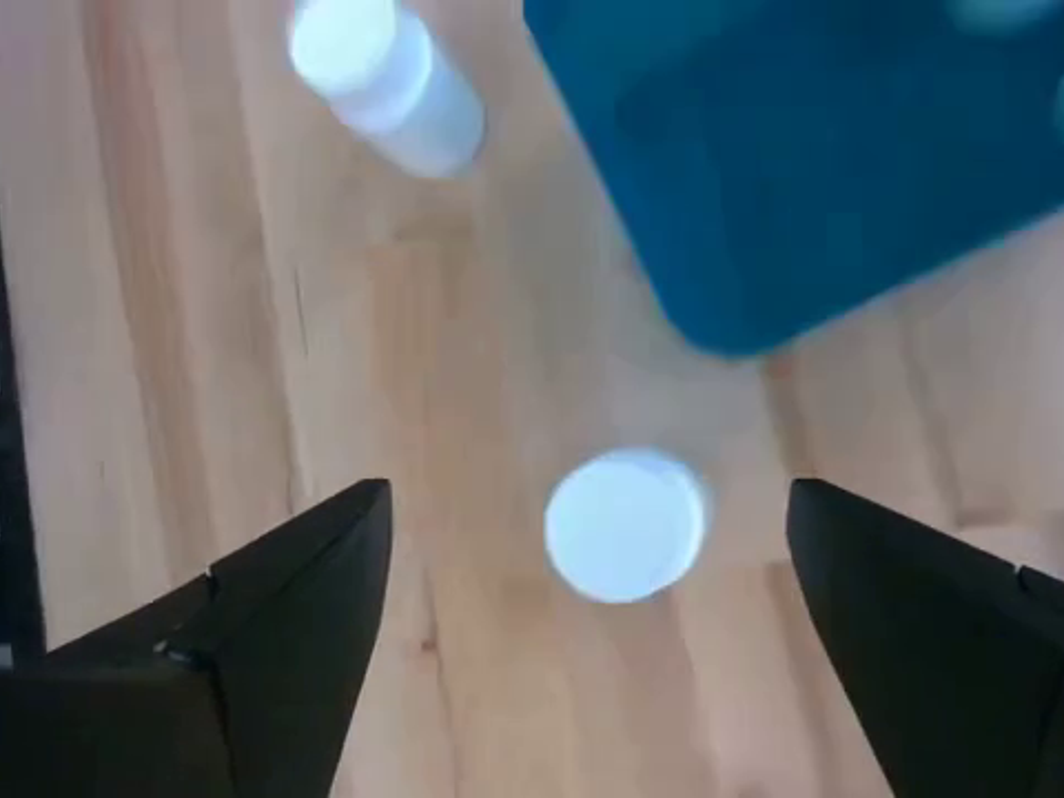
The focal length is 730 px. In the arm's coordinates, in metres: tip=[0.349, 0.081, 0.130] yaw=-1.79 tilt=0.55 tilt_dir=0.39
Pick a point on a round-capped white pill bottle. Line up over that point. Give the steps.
Round-capped white pill bottle: pixel (626, 526)
Going straight down, the gripper lands at: (679, 494)
Gap right in the image ≈ -0.014 m
Gap up in the image ≈ -0.008 m
Image right, in the arm's axes = (cos(yaw), sin(yaw)) = (cos(-1.79), sin(-1.79)) = (-0.217, -0.976)
Image up, in the arm's axes = (-sin(yaw), cos(yaw)) = (0.976, -0.217)
Move = gap right × image right + gap up × image up = -0.014 × (-0.217, -0.976) + (-0.008) × (0.976, -0.217) = (-0.005, 0.015) m
Goal = tip + move = (0.349, 0.081) + (-0.005, 0.015) = (0.344, 0.096) m
Length of the move = √((-0.005)² + 0.015²) = 0.016 m
Lined up before the move (within 0.02 m)? 0.016 < 0.02, so yes
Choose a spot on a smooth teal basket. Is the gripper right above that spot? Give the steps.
Smooth teal basket: pixel (876, 165)
Going straight down, the gripper lands at: (679, 494)
Gap right in the image ≈ 0.055 m
Gap up in the image ≈ 0.103 m
Image right, in the arm's axes = (cos(yaw), sin(yaw)) = (cos(-1.79), sin(-1.79)) = (-0.217, -0.976)
Image up, in the arm's axes = (-sin(yaw), cos(yaw)) = (0.976, -0.217)
Move = gap right × image right + gap up × image up = 0.055 × (-0.217, -0.976) + 0.103 × (0.976, -0.217) = (0.089, -0.076) m
Goal = tip + move = (0.349, 0.081) + (0.089, -0.076) = (0.438, 0.005) m
Length of the move = √(0.089² + (-0.076)²) = 0.117 m
Lined up (within 0.02 m)? 0.117 ≥ 0.02, so no
